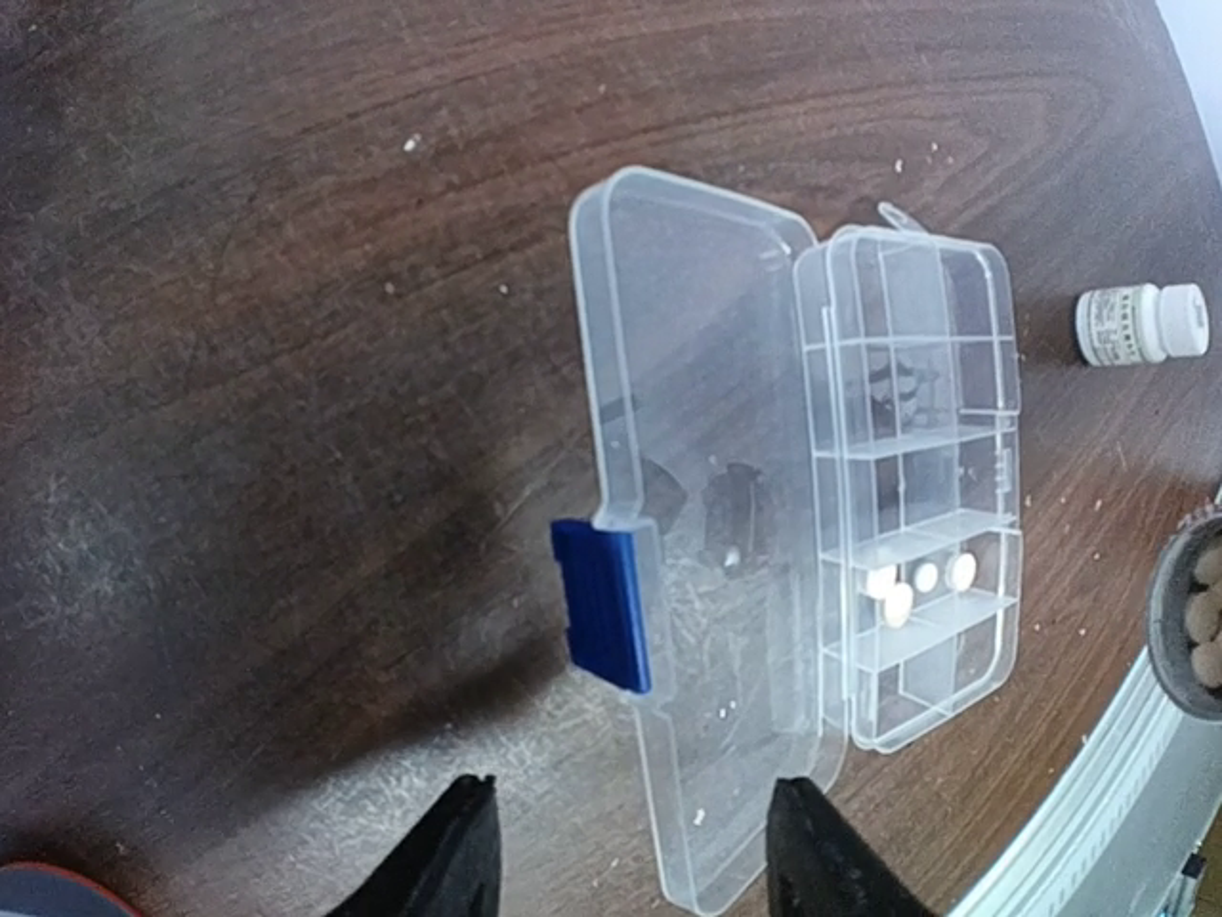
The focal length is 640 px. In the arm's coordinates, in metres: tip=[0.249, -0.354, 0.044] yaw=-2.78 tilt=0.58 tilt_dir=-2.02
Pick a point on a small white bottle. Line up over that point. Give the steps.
Small white bottle: pixel (1142, 323)
Where the gripper would land: (559, 727)
Gap right in the image ≈ 0.200 m
Gap up in the image ≈ 0.106 m
Image right, in the arm's axes = (cos(yaw), sin(yaw)) = (cos(-2.78), sin(-2.78)) = (-0.935, -0.354)
Image up, in the arm's axes = (-sin(yaw), cos(yaw)) = (0.354, -0.935)
Move = gap right · image right + gap up · image up = 0.200 · (-0.935, -0.354) + 0.106 · (0.354, -0.935) = (-0.149, -0.170) m
New position = tip + move = (0.249, -0.354) + (-0.149, -0.170) = (0.100, -0.524) m
Length of the move = √((-0.149)² + (-0.170)²) = 0.226 m
Lined up before the move (within 0.02 m)? 0.226 ≥ 0.02, so no
